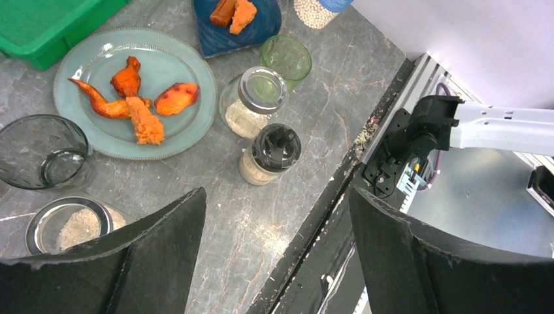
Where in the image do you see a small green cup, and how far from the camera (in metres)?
[288,59], 0.478 metres

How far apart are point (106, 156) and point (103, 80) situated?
0.115 metres

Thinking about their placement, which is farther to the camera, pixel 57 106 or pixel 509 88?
pixel 509 88

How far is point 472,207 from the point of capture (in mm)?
604

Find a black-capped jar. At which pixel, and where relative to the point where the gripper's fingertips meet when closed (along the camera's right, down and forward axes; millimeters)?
(271, 154), offset (-10, -23, 210)

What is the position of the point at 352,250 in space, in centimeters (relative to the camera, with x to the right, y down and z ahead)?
(11.9, 15.7, 47.2)

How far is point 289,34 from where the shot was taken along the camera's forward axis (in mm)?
574

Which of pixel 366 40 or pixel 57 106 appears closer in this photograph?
pixel 57 106

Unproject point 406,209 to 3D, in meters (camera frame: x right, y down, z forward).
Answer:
(0.240, 0.100, 0.540)

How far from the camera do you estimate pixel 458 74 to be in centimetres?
70.2

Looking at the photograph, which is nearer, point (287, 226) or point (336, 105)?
point (287, 226)

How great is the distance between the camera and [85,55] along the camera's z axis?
40.6cm

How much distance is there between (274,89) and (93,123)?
254mm

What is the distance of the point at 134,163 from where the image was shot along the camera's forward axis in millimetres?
402

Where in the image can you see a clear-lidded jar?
(258, 98)

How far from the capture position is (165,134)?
0.417 metres

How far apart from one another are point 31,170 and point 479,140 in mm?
620

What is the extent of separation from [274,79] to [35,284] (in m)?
0.379

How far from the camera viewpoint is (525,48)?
0.585 m

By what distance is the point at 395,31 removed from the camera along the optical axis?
70.0 cm
